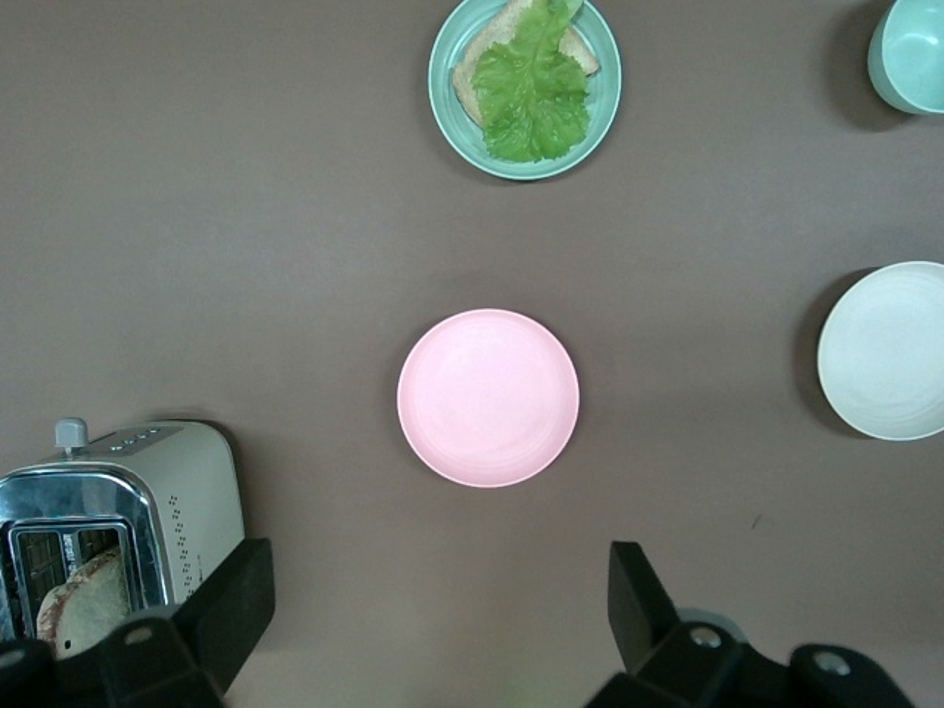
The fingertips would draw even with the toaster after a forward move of 32 cm.
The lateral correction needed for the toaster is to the left.
